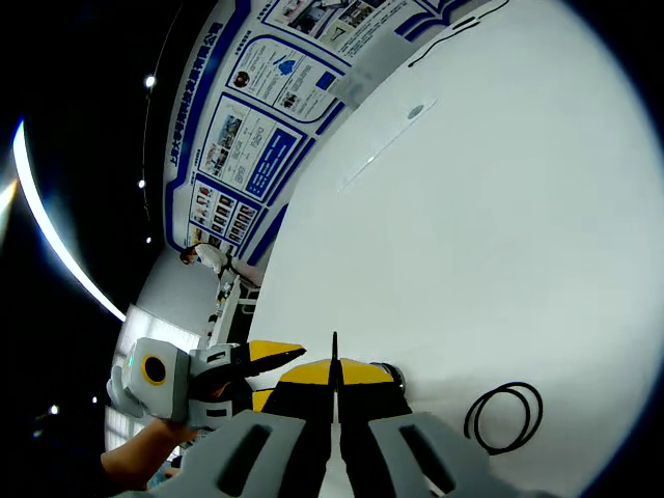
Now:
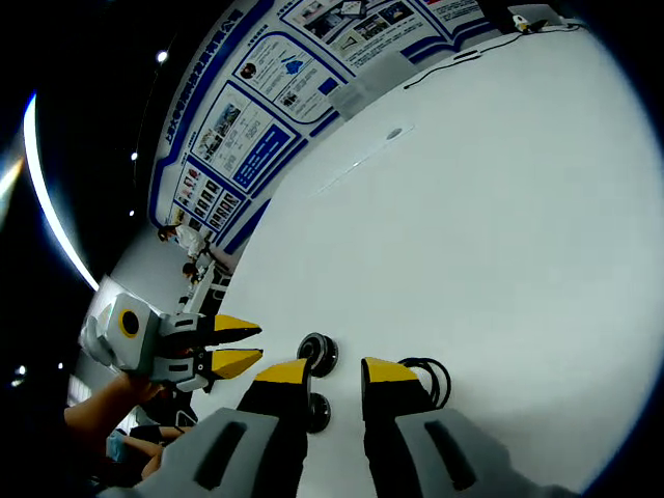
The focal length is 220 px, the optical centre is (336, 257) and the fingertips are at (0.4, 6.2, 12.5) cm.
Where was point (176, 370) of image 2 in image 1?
[215, 416]
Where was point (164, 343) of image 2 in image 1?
[197, 383]
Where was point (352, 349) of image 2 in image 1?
[415, 374]
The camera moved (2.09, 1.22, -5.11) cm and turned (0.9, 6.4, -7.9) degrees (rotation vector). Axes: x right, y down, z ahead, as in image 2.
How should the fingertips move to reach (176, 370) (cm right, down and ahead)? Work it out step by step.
Same point in image 1: (215, 416)
Lens distortion: too large to triangulate
Depth by eye ≈ 14.9 cm
Right of the camera ≈ -15.3 cm
Down from the camera ≈ 10.9 cm
Offset = (right, down, depth) − fingertips = (-15.3, 10.9, 14.9) − (0.4, 6.2, 12.5) = (-15.7, 4.7, 2.4) cm
Between the fingers? no
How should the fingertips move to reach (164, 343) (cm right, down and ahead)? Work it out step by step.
Same point in image 1: (197, 383)
Lens distortion: too large to triangulate
Depth by eye ≈ 17.0 cm
Right of the camera ≈ -18.6 cm
Down from the camera ≈ 9.3 cm
Offset = (right, down, depth) − fingertips = (-18.6, 9.3, 17.0) − (0.4, 6.2, 12.5) = (-19.0, 3.1, 4.5) cm
Between the fingers? no
